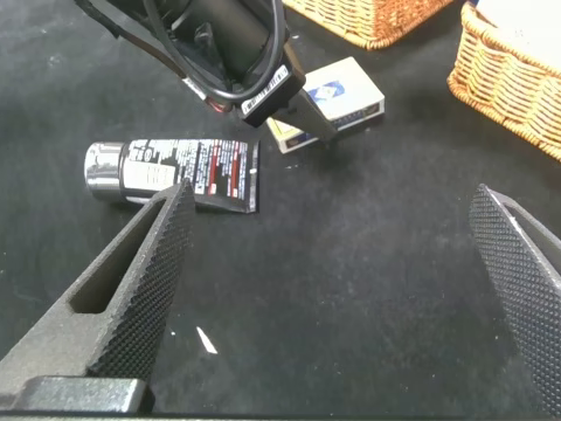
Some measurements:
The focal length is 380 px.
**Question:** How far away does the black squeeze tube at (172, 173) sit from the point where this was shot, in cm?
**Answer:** about 29.5 centimeters

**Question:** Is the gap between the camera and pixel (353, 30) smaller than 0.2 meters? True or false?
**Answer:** false

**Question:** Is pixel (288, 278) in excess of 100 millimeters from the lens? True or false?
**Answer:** true

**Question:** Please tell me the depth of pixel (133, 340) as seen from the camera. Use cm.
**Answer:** about 8.6 centimeters

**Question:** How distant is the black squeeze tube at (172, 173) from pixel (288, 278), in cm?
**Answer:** about 12.0 centimeters

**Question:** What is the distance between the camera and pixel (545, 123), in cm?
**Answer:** about 25.9 centimeters

